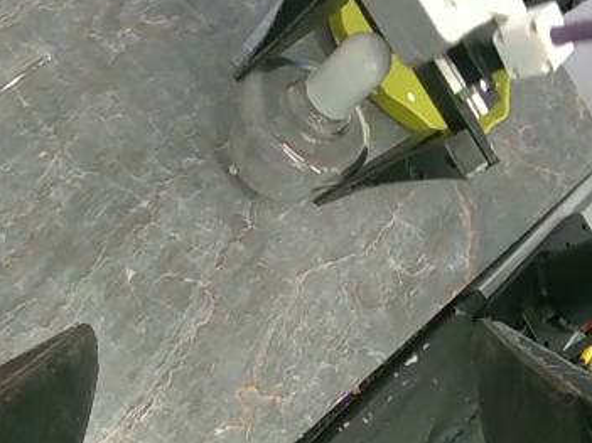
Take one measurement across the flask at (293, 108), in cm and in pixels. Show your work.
Real size: about 7.5 cm
Edges: (238, 94), (367, 127)
Size in the image = sqrt((367 - 238)^2 + (127 - 94)^2) = 133 px
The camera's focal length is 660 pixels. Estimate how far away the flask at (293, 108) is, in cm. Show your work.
Distance from the camera = focal length * real size / size in the image = 660 * 7.5 / 133 = 37.2 cm
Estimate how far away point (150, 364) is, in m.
0.33
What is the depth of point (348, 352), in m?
0.40
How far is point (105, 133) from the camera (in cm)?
35.5
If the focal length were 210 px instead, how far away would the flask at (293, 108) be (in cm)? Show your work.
Distance from the camera = focal length * real size / size in the image = 210 * 7.5 / 133 = 11.8 cm
